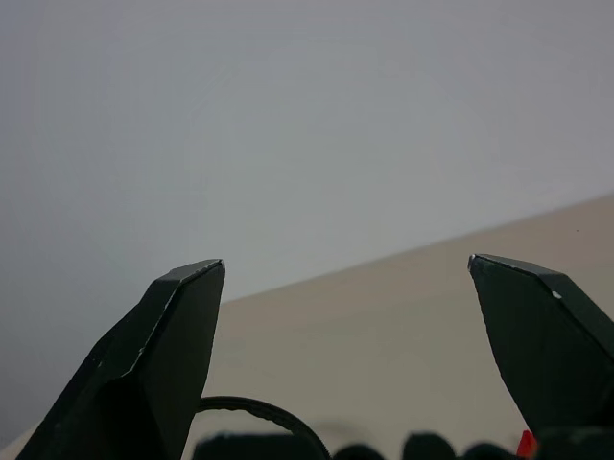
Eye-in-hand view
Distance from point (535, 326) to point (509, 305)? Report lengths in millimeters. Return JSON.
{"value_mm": 10}
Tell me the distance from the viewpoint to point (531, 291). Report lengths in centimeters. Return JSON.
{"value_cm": 8}
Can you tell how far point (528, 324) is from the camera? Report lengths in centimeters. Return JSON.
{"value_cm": 8}
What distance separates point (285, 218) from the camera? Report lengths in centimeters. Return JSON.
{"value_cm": 70}
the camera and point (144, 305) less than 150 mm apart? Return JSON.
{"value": true}
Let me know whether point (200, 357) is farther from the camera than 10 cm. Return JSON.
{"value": false}
